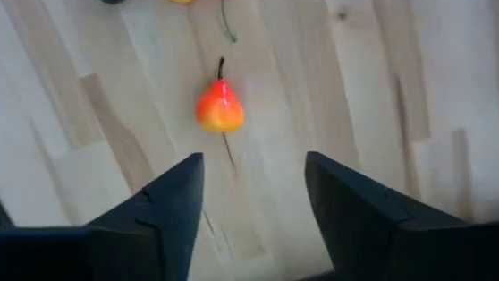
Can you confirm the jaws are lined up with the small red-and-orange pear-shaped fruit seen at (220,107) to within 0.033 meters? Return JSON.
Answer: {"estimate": true}
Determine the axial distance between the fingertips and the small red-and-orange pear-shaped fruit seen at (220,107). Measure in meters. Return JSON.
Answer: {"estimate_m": 0.085}
